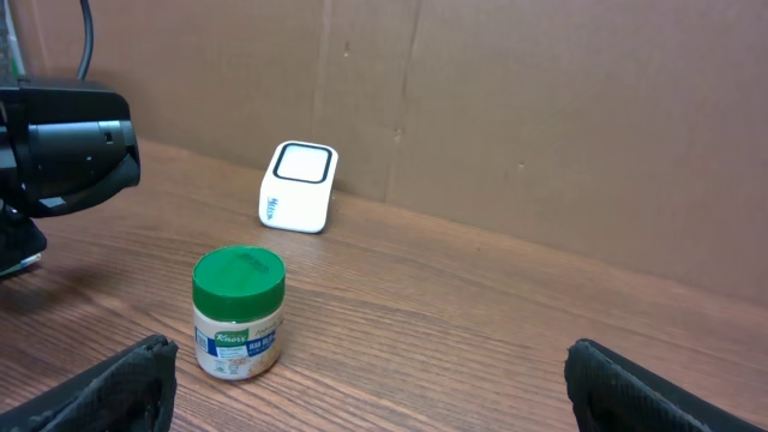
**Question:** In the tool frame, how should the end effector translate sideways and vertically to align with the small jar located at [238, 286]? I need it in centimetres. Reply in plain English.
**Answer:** The in-plane displacement from the gripper axis to the small jar located at [238, 286] amounts to 9.8 cm left and 8.4 cm down.

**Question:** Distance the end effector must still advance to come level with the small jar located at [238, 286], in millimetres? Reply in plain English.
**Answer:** The approach-axis offset between the TCP and the small jar located at [238, 286] is 149 mm.

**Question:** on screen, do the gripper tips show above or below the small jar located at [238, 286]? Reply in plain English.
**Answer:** The gripper tips appear below the small jar located at [238, 286] in the image.

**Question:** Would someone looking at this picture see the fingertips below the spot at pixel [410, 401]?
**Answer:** No.

